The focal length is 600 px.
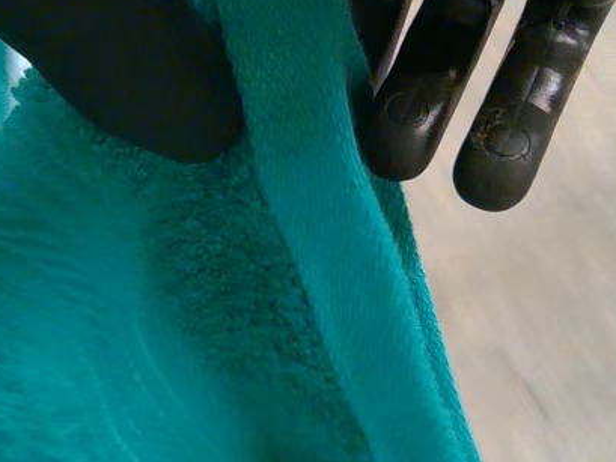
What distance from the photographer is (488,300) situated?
0.53m

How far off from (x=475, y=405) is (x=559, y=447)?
7.3 cm

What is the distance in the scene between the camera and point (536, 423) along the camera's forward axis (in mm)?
499

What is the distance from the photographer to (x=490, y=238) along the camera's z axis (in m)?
0.53

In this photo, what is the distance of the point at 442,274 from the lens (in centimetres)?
55.0

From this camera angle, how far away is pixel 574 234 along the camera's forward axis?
500 millimetres

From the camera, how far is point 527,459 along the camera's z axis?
0.50m

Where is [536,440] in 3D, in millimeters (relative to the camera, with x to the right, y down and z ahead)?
(189, 173, 498)

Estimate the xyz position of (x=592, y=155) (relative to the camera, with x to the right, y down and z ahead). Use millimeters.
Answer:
(243, -64, 500)

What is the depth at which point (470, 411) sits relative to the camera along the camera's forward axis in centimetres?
52.5

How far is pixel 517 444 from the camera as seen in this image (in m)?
0.51

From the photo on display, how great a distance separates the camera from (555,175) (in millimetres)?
512

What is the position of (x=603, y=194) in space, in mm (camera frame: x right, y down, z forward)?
(247, -30, 493)
